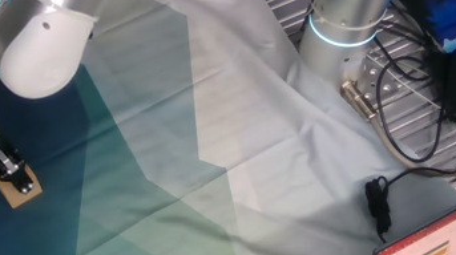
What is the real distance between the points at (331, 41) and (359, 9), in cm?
8.7
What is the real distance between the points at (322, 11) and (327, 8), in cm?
1.6
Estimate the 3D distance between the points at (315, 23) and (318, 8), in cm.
3.2
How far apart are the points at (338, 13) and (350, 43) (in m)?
0.073
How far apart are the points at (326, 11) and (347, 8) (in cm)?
4.1
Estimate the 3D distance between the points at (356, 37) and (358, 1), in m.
0.088
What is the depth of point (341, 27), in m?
1.045
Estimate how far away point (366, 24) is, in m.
1.042
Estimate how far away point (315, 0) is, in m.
1.054
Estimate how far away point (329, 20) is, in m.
1.046
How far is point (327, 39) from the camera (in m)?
1.080
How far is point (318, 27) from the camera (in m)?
1.076
